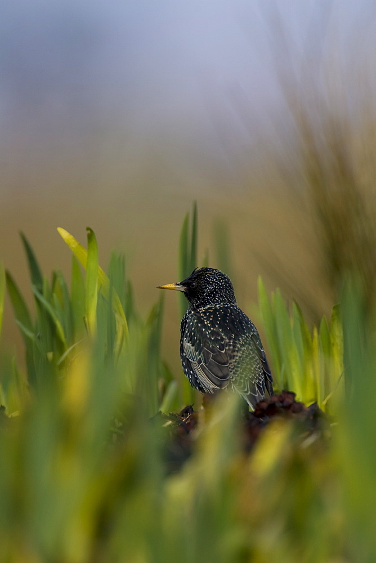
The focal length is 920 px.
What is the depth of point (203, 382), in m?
1.02
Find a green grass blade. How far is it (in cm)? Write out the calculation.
Pixel: (101, 280)
Endpoints: (59, 227), (128, 335)
Size in pixels = sqrt((128 - 59)**2 + (335 - 227)**2) = 128 px
Physical size ~ 13.2 cm
Distance = focal length * physical size / size in pixels = 920 * 13.2 / 128 = 94.9 cm
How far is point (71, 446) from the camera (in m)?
0.60
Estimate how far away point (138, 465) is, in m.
0.59
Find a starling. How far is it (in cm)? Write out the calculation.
Pixel: (220, 338)
Endpoints: (191, 273), (252, 408)
Size in pixels = sqrt((252 - 191)**2 + (408 - 273)**2) = 148 px
Physical size ~ 16.7 cm
Distance = focal length * physical size / size in pixels = 920 * 16.7 / 148 = 103.8 cm
